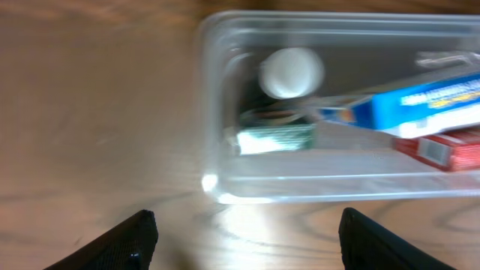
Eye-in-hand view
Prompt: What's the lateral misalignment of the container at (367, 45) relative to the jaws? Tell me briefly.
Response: Looks like 13.5 centimetres to the right.

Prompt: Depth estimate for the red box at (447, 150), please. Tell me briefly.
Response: 21.2 centimetres, roughly.

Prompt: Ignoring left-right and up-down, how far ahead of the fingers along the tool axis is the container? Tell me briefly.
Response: Approximately 20.5 centimetres.

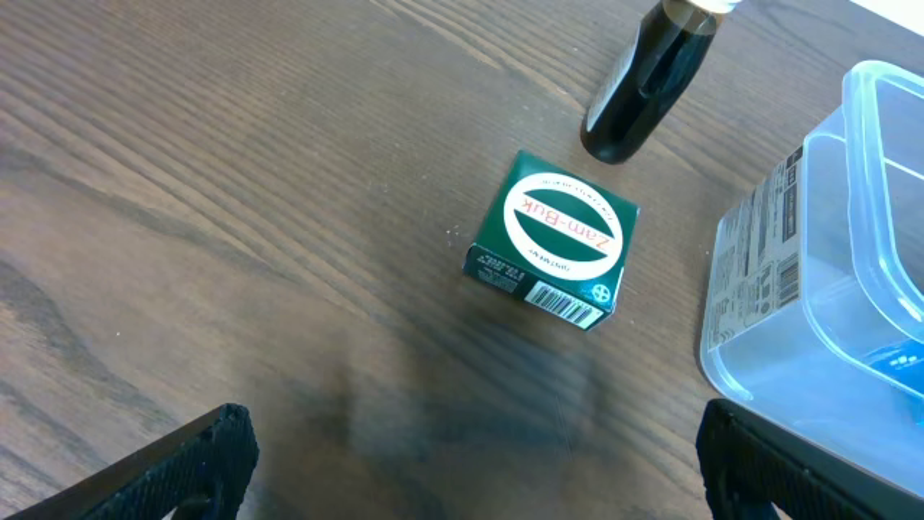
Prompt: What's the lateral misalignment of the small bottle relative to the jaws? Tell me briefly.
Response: Looks like 8.9 centimetres to the right.

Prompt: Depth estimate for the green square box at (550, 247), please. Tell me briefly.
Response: 20.0 centimetres, roughly.

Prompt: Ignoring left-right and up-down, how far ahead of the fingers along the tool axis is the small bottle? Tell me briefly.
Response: Approximately 16.2 centimetres.

